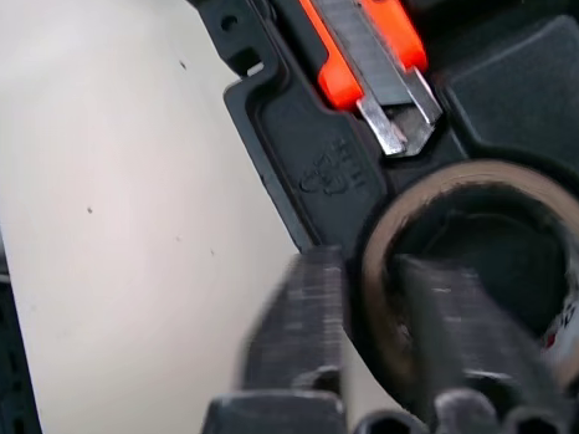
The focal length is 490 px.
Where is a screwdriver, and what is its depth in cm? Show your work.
Position in the image: (334, 1)
Edges: (309, 66), (401, 6)
Size in pixels = sqrt((401 - 309)^2 + (66 - 6)^2) = 110 px
Actual size ≈ 2.6 cm
Distance from the camera = focal length * actual size / size in pixels = 490 * 2.6 / 110 = 11.6 cm
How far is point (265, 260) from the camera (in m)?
0.136
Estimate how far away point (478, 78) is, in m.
0.109
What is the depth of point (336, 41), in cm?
11.9
